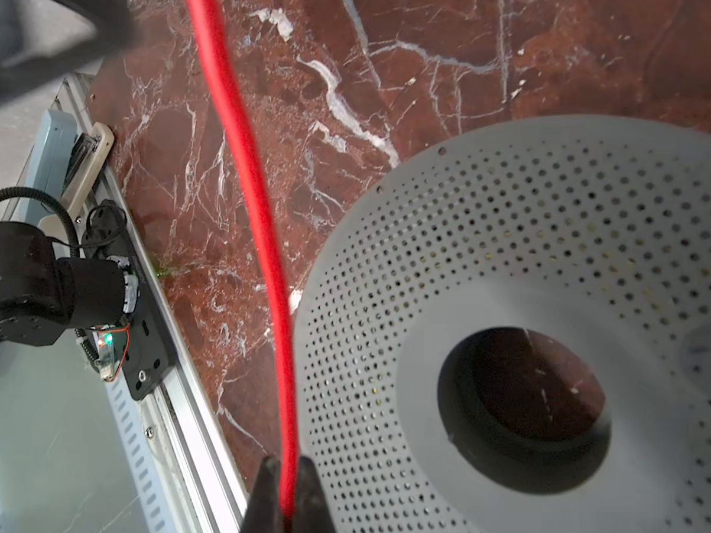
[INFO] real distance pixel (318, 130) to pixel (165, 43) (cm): 22.8
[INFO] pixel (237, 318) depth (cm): 31.2
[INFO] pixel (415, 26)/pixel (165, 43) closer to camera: pixel (415, 26)
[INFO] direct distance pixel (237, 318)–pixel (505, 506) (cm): 21.5
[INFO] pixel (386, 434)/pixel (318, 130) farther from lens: pixel (318, 130)
